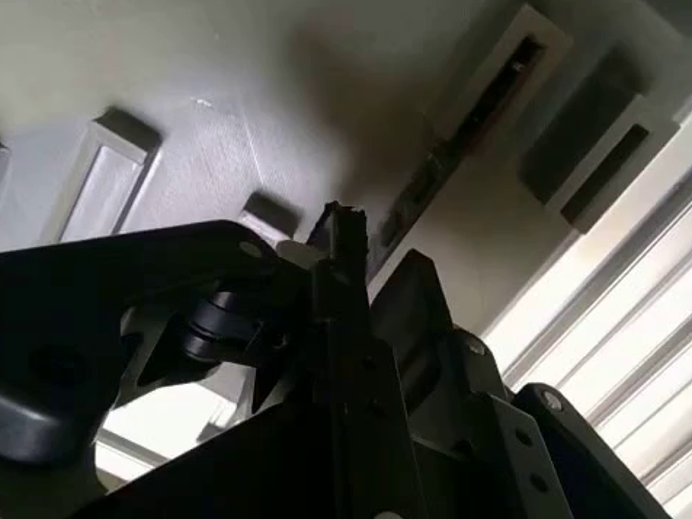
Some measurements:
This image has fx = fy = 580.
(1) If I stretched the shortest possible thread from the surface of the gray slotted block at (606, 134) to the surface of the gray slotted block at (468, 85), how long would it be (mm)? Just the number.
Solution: 19
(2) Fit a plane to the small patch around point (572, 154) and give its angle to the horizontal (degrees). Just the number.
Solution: 83
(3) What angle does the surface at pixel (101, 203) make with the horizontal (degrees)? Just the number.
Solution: 8
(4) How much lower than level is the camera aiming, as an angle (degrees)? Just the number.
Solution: 65
